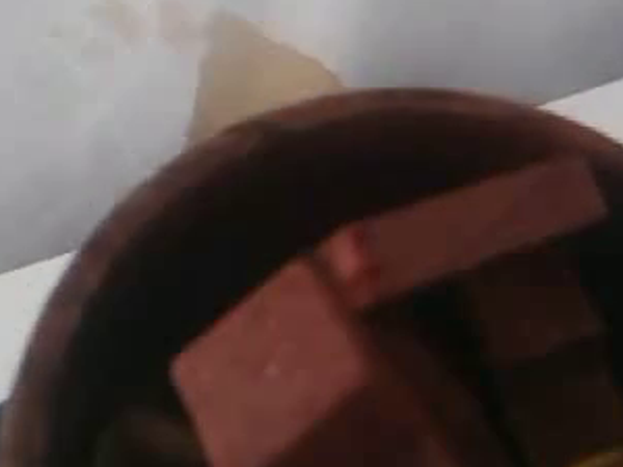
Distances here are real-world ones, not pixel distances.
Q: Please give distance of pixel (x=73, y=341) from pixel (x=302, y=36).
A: 58.5 cm
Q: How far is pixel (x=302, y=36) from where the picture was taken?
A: 65.5 cm
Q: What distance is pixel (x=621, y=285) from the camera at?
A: 10.3 cm
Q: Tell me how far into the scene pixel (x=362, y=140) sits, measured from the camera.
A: 10.0 cm
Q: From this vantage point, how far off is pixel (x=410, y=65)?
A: 67.8 cm
